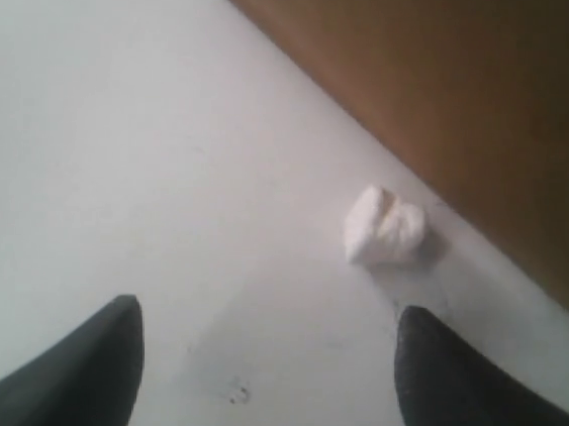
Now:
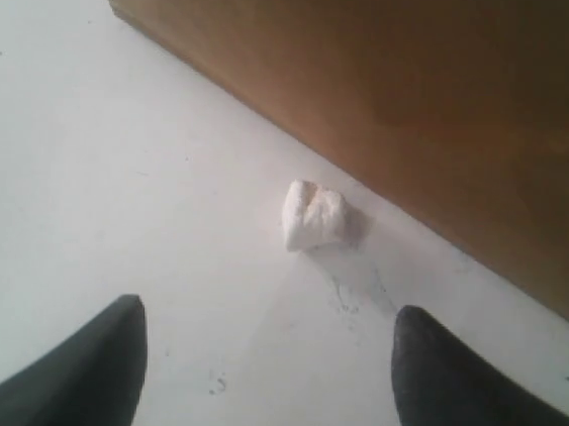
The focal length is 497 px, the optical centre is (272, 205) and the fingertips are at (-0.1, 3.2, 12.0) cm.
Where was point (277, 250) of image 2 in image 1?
[334, 261]
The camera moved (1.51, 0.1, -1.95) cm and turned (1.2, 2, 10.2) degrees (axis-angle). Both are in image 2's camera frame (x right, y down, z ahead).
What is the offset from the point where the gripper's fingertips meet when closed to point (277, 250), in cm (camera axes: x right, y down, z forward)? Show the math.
Same point in image 1: (334, 261)
Lens distortion: small
With the camera's turn undone = (334, 261) rotated by (-1.2, -2, -10.2) degrees = (326, 261)
Disparity in x = 326 - 277 = 49 px
Pixels from centre = 326 - 272 = 54 px
Depth = (focal length * move right - pixels from centre * move ahead) / disparity = (497 * 1.51 - 54 * (-1.95)) / 49 = (750.47 - (-105.3)) / 49 = 855.77 / 49 = 17.5 cm
Right of the camera = (x - centre x) * depth / focal length = (277 - 272) * 17.5 / 497 = 0.2 cm
Down from the camera = (y - centre y) * depth / focal length = (250 - 205) * 17.5 / 497 = 1.6 cm
Offset = (right, down, depth) - fingertips = (0.2, 1.6, 17.5) - (-0.1, 3.2, 12.0) = (0.3, -1.6, 5.5) cm
Is that point where the fingertips would close? no
